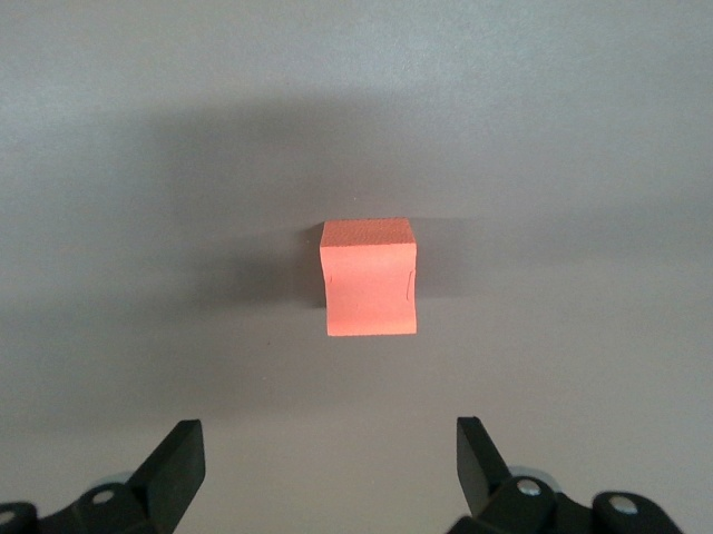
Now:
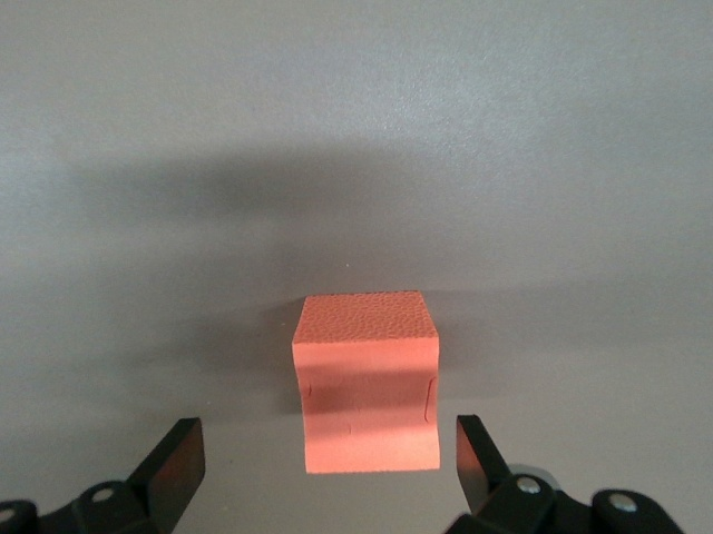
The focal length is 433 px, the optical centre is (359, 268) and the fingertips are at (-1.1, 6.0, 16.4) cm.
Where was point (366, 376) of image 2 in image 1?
[368, 269]
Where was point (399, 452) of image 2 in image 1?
[389, 321]
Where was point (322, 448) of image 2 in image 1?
[338, 319]
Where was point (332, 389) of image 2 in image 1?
[346, 278]
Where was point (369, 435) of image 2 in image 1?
[369, 309]
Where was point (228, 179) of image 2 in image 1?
[259, 124]
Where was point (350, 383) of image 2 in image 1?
[357, 274]
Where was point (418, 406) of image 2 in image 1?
[402, 290]
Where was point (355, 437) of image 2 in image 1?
[361, 311]
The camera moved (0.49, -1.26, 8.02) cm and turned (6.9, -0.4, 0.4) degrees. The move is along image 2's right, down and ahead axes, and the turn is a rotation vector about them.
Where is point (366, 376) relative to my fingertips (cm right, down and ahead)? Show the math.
Same point in image 1: (368, 269)
Lens distortion: small
With the camera's turn undone = (368, 269) rotated by (-6.9, 0.4, -0.4) degrees = (371, 321)
Shift in y = 321 - 376 = -55 px
Pixels from centre = 321 - 268 = 53 px
Depth = (focal length * move down - pixels from centre * move ahead) / shift = (433 * (-1.26) - 53 * 8.02) / (-55) = (-545.58 - 425.06) / (-55) = -970.64 / (-55) = 17.6 cm
Right of the camera = (x - centre x) * depth / focal length = (366 - 359) * 17.6 / 433 = 0.3 cm
Down from the camera = (y - centre y) * depth / focal length = (376 - 268) * 17.6 / 433 = 4.4 cm
From the fingertips = (right, down, depth) - fingertips = (0.3, 4.4, 17.6) - (-1.1, 6.0, 16.4) = (1.4, -1.6, 1.2) cm
Between the fingers? maybe
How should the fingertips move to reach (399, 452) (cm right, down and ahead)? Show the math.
Same point in image 1: (389, 321)
Lens distortion: small
With the camera's turn undone = (389, 321) rotated by (-6.9, 0.4, -0.4) degrees = (393, 375)
Shift in y = 375 - 452 = -77 px
Pixels from centre = 375 - 268 = 107 px
Depth = (focal length * move down - pixels from centre * move ahead) / shift = (433 * (-1.26) - 107 * 8.02) / (-77) = (-545.58 - 858.14) / (-77) = -1403.72 / (-77) = 18.2 cm
Right of the camera = (x - centre x) * depth / focal length = (399 - 359) * 18.2 / 433 = 1.7 cm
Down from the camera = (y - centre y) * depth / focal length = (452 - 268) * 18.2 / 433 = 7.7 cm
From the fingertips = (right, down, depth) - fingertips = (1.7, 7.7, 18.2) - (-1.1, 6.0, 16.4) = (2.8, 1.7, 1.8) cm
Between the fingers? no
